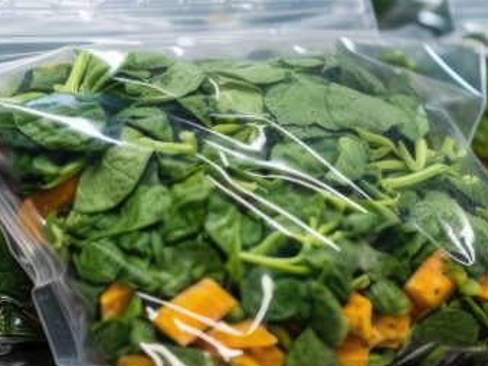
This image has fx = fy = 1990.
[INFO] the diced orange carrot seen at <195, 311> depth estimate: 64.6 cm
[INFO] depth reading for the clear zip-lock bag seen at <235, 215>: 66.2 cm
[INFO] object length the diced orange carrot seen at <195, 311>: 2.5 cm
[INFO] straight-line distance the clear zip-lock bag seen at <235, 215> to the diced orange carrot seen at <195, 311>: 3.7 cm
